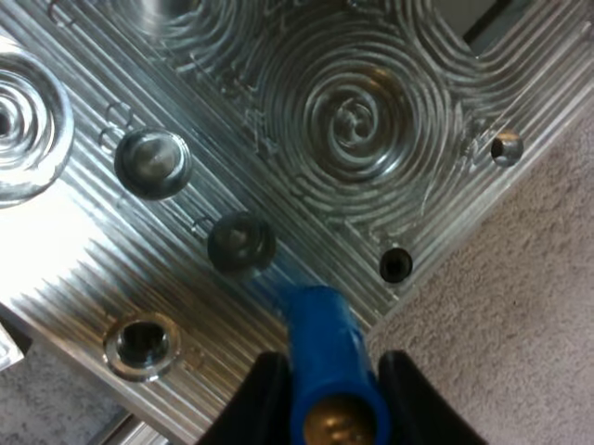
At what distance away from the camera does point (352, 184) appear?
0.155 meters

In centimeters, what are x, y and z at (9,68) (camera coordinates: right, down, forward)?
(-6.8, -3.8, 13.1)

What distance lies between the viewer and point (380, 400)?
87mm

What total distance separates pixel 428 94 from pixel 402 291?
0.185ft

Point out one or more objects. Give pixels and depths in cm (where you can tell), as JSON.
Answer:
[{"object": "blue cylinder", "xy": [317, 335]}, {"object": "fixture", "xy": [353, 121], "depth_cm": 15.2}]

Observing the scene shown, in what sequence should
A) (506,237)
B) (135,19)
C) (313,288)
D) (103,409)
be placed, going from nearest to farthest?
(135,19) → (313,288) → (103,409) → (506,237)

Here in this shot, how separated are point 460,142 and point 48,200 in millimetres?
110

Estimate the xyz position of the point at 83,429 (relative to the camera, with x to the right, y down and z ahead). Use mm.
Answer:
(-80, 72, 206)

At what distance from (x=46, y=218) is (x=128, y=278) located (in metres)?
0.024

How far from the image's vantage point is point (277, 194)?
15.0 cm

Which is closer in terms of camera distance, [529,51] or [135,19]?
[135,19]

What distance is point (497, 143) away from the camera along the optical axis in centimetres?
16.4

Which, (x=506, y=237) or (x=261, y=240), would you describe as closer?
(x=261, y=240)

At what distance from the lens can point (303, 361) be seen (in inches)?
3.91

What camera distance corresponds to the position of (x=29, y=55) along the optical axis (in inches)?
5.12

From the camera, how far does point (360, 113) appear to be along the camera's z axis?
15.2 cm

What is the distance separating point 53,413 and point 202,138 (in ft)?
0.406

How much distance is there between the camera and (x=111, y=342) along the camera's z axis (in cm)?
14.6
